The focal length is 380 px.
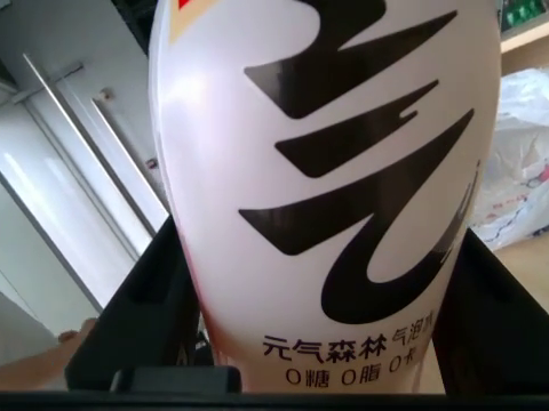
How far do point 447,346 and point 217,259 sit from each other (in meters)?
0.058

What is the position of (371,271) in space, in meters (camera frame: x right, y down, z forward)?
(0.017, 0.012, 0.066)

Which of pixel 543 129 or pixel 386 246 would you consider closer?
pixel 386 246

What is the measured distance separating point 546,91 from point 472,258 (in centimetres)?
49.5

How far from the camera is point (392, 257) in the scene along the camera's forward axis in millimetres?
66

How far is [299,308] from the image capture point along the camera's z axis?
0.228 ft

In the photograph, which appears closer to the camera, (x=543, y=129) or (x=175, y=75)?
(x=175, y=75)

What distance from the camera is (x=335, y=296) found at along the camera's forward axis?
68 mm

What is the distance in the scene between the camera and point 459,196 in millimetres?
65

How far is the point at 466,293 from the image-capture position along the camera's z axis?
0.079 meters

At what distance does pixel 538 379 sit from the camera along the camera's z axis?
61 mm

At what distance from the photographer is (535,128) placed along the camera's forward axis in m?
0.508

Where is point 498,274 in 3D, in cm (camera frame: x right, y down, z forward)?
(5.1, 1.6, 8.3)

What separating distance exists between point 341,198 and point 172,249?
0.164 feet

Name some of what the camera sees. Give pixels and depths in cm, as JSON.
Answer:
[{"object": "bottle", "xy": [316, 195], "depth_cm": 6.0}]

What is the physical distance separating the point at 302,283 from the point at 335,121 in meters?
0.029

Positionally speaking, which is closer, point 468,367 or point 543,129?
point 468,367

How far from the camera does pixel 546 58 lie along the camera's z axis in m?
0.636
